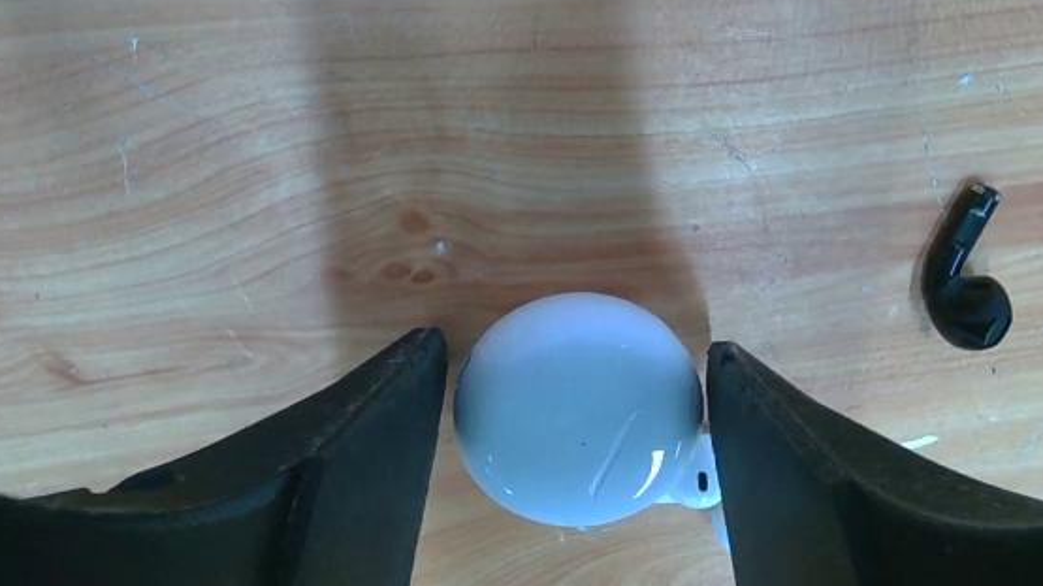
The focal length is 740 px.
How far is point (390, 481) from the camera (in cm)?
11.1
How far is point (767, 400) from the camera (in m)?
0.107
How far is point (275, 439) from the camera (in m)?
0.089
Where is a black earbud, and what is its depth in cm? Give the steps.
Location: (968, 309)
Opposite edges: (957, 200), (972, 350)
Apparent span = sqrt((972 - 957)^2 + (350 - 200)^2) = 151 px
Physical span ≈ 3.0 cm
Distance = focal length * physical span / apparent span = 740 * 3.0 / 151 = 14.7 cm
